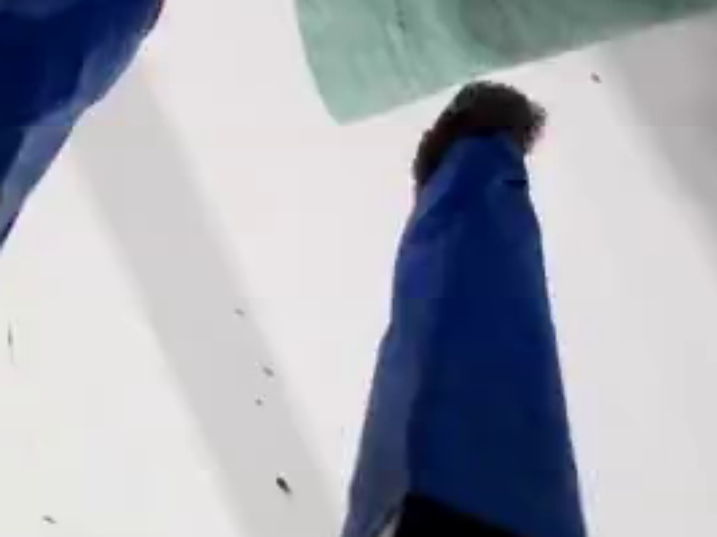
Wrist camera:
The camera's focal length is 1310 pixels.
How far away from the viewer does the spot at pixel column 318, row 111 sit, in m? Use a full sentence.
Relative to the camera, the spot at pixel column 318, row 111 sits at a depth of 0.249 m.
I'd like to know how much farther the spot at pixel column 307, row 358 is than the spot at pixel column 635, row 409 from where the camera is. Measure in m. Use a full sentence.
Behind the spot at pixel column 635, row 409, at a greater camera distance, sits the spot at pixel column 307, row 358, by 0.040 m.
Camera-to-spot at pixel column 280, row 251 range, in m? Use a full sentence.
The estimated depth of the spot at pixel column 280, row 251 from the camera is 0.271 m.
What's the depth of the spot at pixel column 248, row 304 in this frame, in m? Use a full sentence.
The distance between the lens and the spot at pixel column 248, row 304 is 0.283 m.
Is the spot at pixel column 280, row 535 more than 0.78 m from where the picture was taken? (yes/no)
no
